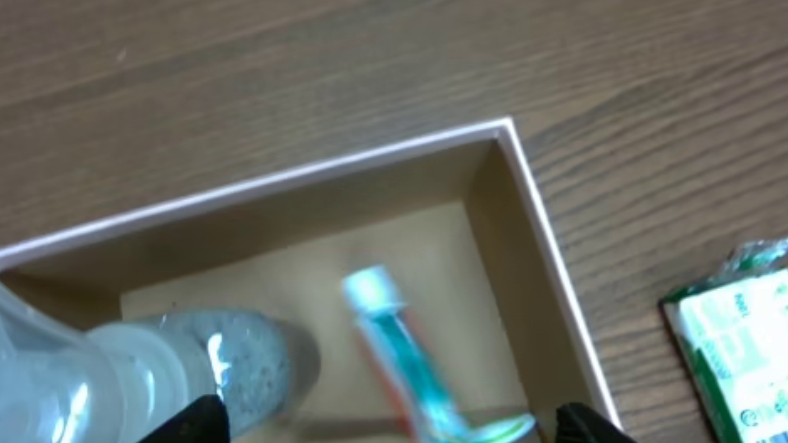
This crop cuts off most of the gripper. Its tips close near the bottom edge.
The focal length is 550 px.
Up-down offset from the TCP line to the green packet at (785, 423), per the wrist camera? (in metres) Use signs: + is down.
0.112

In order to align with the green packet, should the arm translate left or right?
right

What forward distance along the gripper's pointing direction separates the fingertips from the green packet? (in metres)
0.108

